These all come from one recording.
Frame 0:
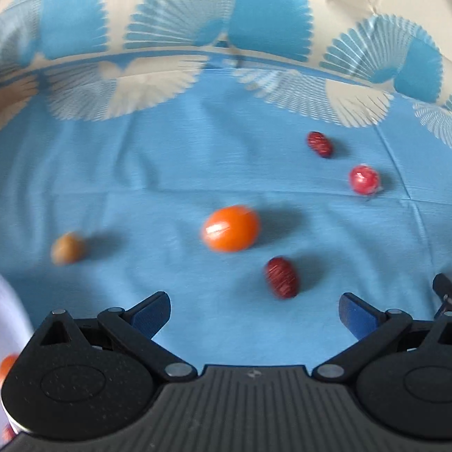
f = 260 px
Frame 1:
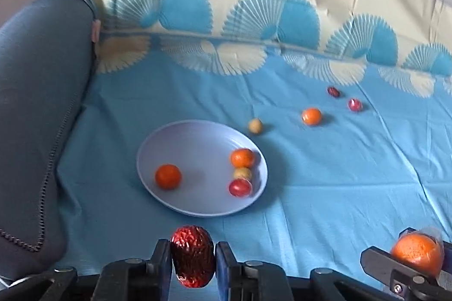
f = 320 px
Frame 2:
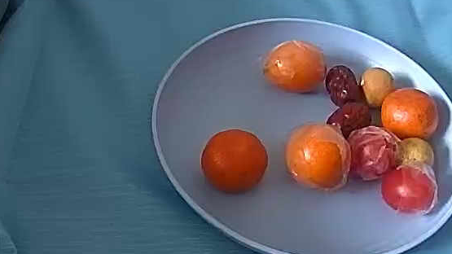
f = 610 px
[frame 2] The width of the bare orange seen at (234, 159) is 4 cm.
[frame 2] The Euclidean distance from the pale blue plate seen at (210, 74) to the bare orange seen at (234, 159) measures 8 cm.
